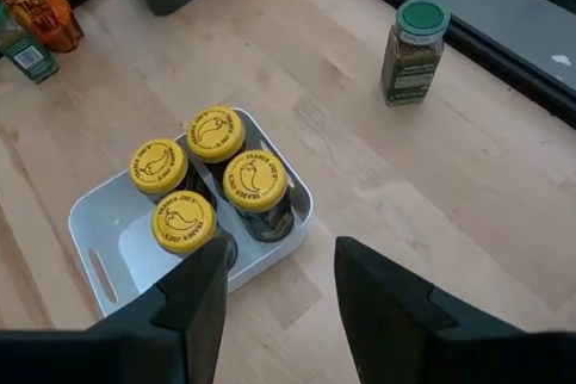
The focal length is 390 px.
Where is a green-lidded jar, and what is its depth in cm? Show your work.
Position in the image: (16, 43)
Edge pixels: (2, 51), (24, 30)
Apparent span = √((24 - 2)² + (51 - 30)²) = 30 px
Physical span ≈ 3.9 cm
Distance from the camera = focal length · physical span / apparent span = 390 · 3.9 / 30 = 50.7 cm
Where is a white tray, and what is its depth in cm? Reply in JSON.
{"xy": [111, 214], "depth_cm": 39.6}
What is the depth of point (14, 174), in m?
0.485
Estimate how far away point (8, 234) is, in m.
0.451
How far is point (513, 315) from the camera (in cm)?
32.6
